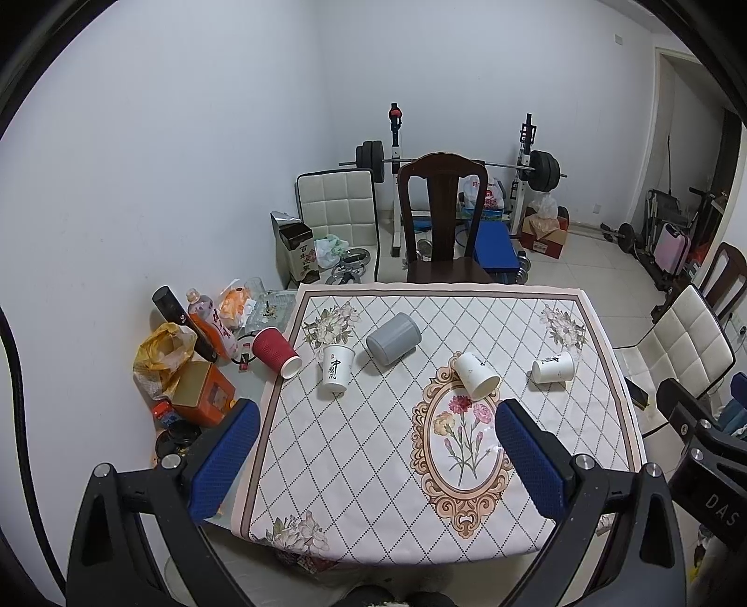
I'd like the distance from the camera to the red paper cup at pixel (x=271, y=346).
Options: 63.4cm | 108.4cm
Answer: 63.4cm
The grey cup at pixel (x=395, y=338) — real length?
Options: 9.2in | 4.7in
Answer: 4.7in
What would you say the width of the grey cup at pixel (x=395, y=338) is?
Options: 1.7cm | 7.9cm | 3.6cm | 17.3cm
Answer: 7.9cm
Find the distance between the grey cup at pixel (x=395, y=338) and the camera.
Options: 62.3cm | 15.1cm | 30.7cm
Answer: 62.3cm
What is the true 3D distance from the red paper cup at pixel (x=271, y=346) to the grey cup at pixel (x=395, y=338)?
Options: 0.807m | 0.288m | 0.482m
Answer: 0.288m
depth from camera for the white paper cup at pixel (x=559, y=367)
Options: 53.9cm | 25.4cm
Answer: 53.9cm
